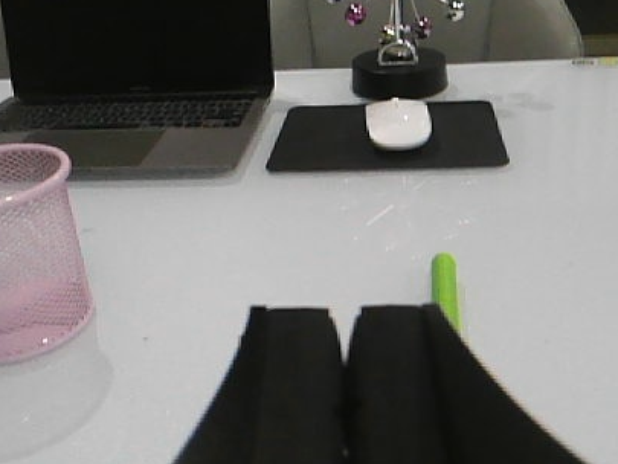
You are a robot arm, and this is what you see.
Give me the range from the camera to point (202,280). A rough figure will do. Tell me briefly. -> Roughly 50 cm.
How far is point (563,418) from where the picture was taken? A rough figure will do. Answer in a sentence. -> It's 37 cm away.
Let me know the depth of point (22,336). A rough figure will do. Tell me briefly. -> About 44 cm.
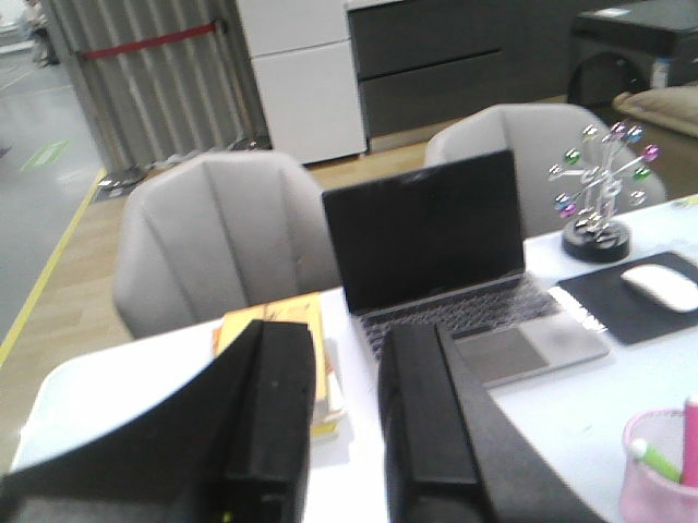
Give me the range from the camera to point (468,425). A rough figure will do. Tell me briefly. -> Roughly 8 cm.
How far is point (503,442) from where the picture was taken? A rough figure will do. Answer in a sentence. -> It's 8 cm away.
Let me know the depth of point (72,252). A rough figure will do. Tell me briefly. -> About 290 cm.
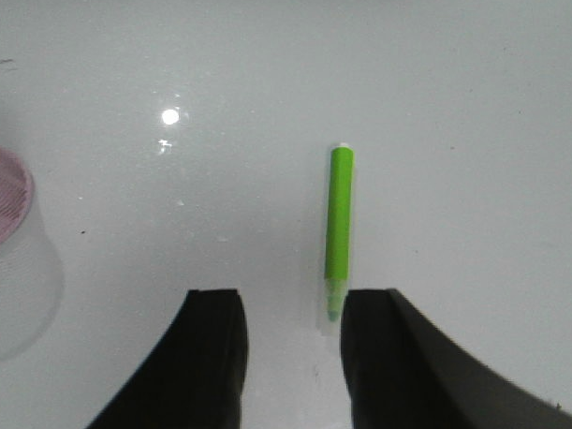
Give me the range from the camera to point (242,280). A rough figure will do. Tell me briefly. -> Roughly 32 cm.
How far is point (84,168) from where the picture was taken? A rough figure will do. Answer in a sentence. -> It's 34 cm away.
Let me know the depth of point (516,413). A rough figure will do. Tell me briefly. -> About 7 cm.
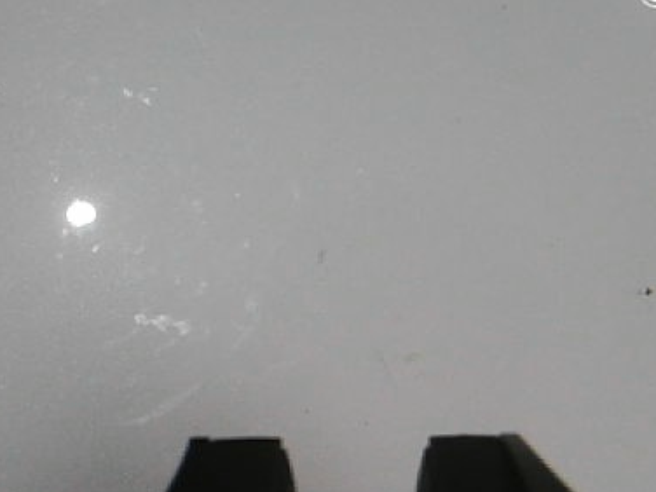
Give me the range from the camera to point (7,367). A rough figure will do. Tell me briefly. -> Roughly 36 cm.
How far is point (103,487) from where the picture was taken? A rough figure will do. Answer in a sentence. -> It's 34 cm away.
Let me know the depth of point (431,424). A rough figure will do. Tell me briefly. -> About 36 cm.
